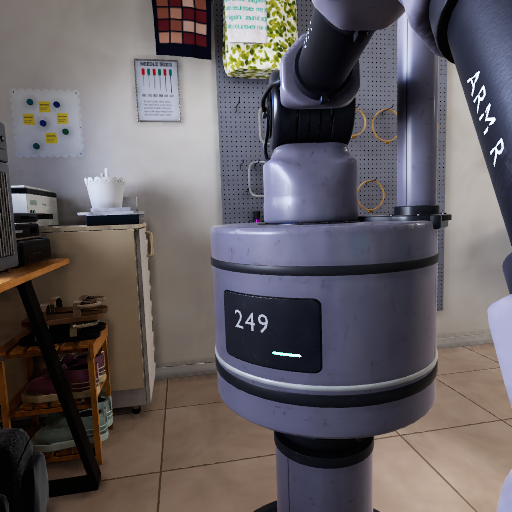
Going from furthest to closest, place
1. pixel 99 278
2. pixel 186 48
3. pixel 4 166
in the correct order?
pixel 186 48
pixel 99 278
pixel 4 166

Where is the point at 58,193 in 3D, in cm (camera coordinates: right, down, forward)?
(-99.8, -31.6, 198.6)

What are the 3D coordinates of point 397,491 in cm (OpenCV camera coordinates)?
(44.9, 74.8, 124.8)

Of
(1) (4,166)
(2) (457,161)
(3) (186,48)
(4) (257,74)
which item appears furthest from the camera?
(2) (457,161)

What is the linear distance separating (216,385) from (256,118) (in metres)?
1.437

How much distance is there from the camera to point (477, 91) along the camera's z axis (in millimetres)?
128

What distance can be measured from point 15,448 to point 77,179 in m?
1.310

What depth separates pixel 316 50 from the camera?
38.5 cm

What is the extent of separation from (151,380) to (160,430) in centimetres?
27.7

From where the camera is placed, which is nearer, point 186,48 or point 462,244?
point 186,48

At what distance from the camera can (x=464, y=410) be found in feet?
5.668

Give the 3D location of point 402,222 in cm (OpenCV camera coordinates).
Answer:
(17.8, -4.1, 47.8)

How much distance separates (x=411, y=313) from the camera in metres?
0.485

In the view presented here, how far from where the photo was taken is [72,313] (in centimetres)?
146.0

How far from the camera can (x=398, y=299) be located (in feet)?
1.551

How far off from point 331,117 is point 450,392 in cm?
181.6

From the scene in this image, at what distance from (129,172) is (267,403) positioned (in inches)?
70.49

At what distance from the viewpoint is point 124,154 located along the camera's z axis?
6.649 ft

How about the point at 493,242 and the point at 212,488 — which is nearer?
the point at 212,488

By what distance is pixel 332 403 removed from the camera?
0.471 meters

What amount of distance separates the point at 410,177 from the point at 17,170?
2.002m

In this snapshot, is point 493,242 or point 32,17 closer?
point 32,17

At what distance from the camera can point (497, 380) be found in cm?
201.1
